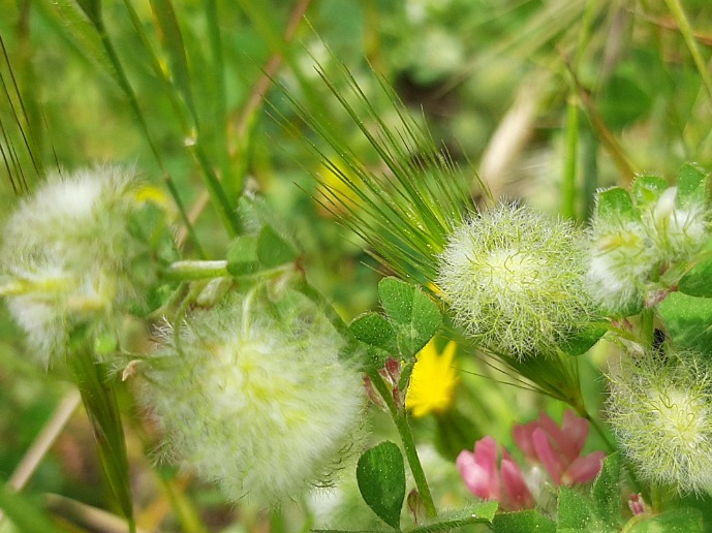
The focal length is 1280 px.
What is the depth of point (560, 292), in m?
0.081
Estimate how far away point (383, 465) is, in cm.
8.2
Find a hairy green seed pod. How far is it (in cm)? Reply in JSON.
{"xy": [253, 400], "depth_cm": 7.3}
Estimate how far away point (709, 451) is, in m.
0.082
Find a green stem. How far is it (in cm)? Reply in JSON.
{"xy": [428, 496], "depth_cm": 8.3}
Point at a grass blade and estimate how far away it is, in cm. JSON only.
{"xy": [2, 496], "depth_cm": 10.2}
